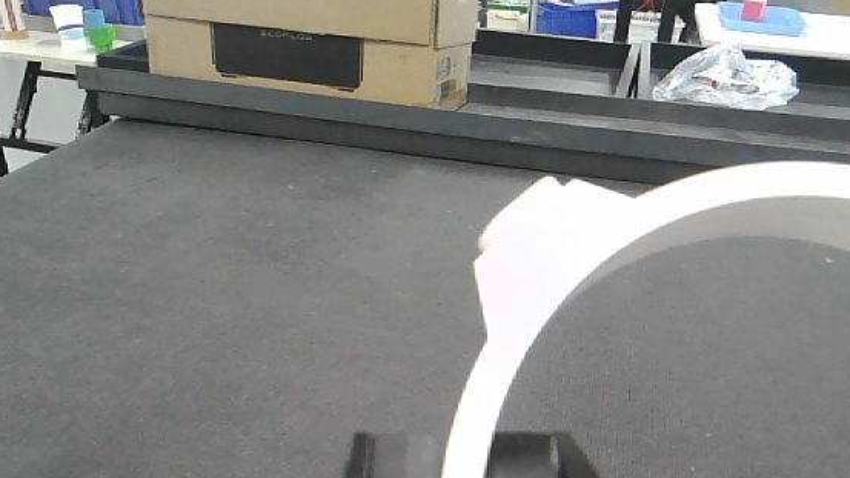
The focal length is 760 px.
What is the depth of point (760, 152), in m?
1.035
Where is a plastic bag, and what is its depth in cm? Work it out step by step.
Position in the image: (724, 76)
Edge pixels: (670, 70), (797, 82)
Size in pixels = √((797 - 670)² + (82 - 70)²) = 128 px
True size ≈ 27.6 cm
Distance = focal length · true size / size in pixels = 760 · 27.6 / 128 = 163.9 cm
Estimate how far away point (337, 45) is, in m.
1.133
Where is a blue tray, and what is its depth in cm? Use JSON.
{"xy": [763, 16], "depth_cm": 229.1}
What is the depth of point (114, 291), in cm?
79.5
